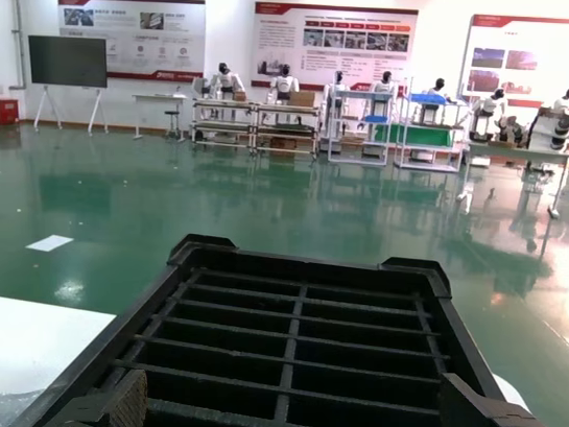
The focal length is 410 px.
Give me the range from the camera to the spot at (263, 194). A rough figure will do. Approximately 4.0 m.
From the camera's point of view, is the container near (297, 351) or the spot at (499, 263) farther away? The spot at (499, 263).
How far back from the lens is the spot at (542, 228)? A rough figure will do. Approximately 3.8 m.
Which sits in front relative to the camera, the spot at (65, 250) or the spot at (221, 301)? The spot at (221, 301).
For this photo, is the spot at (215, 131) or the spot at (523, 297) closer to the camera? The spot at (523, 297).
